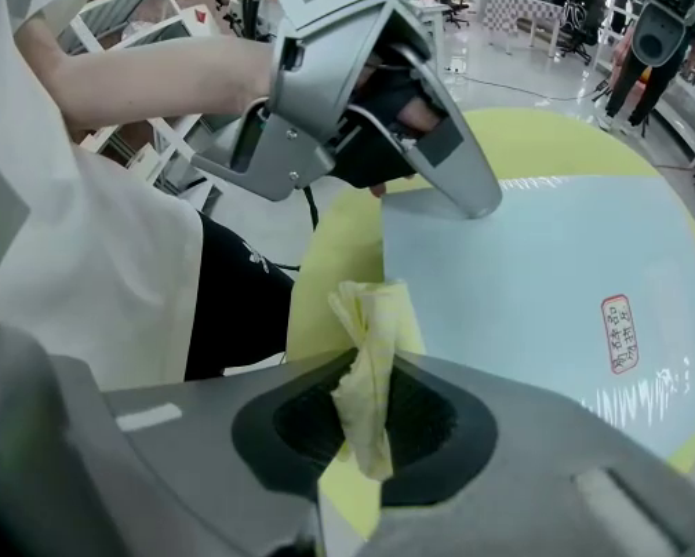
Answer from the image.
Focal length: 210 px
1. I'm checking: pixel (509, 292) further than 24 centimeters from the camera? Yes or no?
no
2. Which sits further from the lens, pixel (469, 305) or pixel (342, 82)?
pixel (469, 305)
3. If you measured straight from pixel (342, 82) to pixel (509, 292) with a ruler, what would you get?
14.1 centimeters
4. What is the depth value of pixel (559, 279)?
9.4 centimeters
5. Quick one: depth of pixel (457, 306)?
11.6 centimeters
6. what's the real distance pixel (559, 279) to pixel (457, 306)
7.1 centimeters
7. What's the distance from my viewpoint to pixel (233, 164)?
9.9 centimeters
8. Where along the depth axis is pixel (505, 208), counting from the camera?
11.5 centimeters
